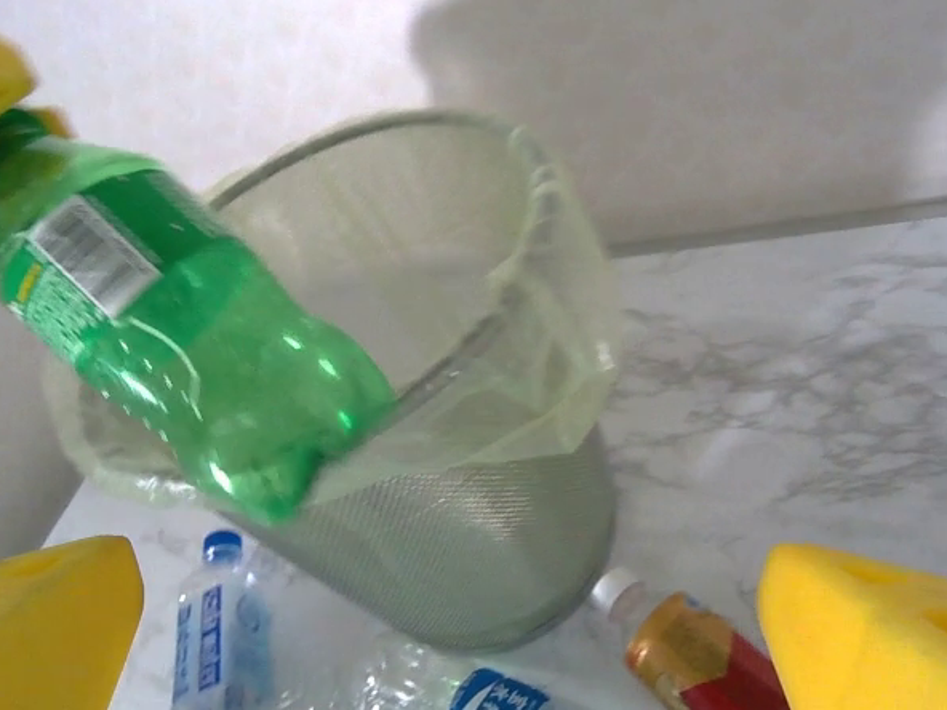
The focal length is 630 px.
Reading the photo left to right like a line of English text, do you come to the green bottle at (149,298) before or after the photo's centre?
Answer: before
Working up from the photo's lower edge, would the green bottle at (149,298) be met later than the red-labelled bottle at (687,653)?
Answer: yes
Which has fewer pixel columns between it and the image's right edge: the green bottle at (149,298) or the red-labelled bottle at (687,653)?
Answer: the red-labelled bottle
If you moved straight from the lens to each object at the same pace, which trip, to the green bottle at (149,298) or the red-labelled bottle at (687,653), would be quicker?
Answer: the green bottle
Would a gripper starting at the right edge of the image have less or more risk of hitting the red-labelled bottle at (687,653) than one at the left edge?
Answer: more
